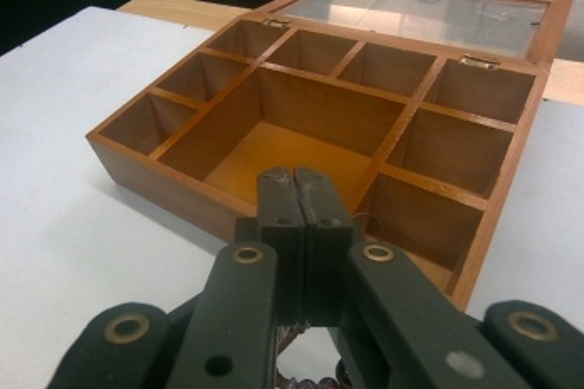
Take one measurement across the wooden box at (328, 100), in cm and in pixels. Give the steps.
Physical span ≈ 25.4 cm
Opposite edges: (183, 59), (518, 155)
Span in pixels = √((518 − 183)² + (155 − 59)²) = 348 px
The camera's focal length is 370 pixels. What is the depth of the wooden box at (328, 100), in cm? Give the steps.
Depth = focal length × physical span / span in pixels = 370 × 25.4 / 348 = 27.0 cm
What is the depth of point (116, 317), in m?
0.060
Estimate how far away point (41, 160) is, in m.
0.333
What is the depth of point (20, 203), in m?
0.299
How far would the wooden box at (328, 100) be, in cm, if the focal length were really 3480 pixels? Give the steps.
Depth = focal length × physical span / span in pixels = 3480 × 25.4 / 348 = 254.0 cm
